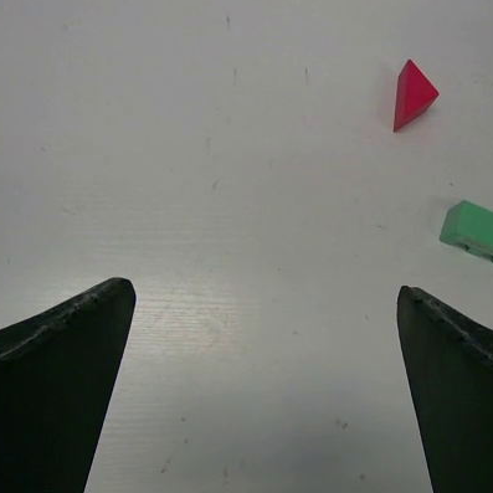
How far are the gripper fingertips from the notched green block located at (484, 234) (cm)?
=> The gap is 29.2cm.
